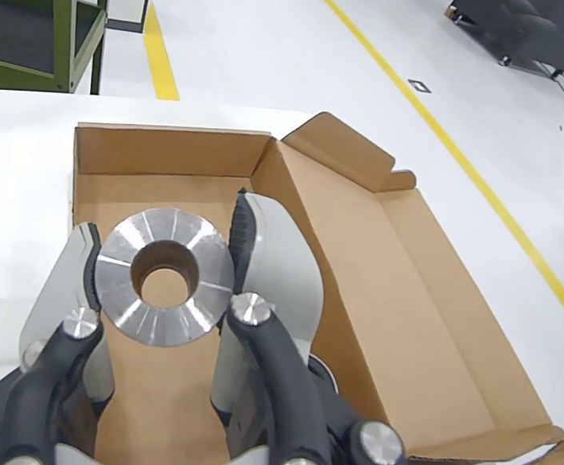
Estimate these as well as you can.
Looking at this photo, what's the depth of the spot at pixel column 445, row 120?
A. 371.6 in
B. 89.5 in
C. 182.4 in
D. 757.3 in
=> B
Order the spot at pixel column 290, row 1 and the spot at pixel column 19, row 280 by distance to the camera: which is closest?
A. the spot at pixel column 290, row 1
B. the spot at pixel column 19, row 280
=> B
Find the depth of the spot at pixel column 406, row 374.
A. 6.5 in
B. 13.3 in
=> B
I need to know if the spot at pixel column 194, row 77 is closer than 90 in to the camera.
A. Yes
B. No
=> A
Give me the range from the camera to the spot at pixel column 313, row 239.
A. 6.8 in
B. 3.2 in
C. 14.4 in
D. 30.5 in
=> C
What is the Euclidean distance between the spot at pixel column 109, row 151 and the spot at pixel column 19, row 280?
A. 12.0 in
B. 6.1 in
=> B
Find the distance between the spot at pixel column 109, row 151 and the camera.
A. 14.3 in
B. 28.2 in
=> A
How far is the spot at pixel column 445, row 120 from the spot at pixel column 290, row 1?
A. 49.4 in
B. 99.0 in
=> A
